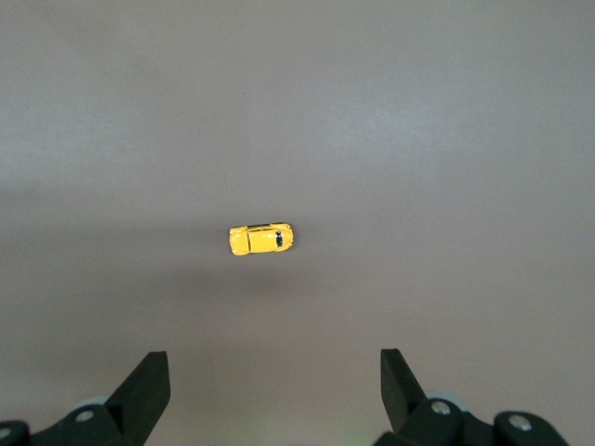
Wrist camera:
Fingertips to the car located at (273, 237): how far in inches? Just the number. 16.2
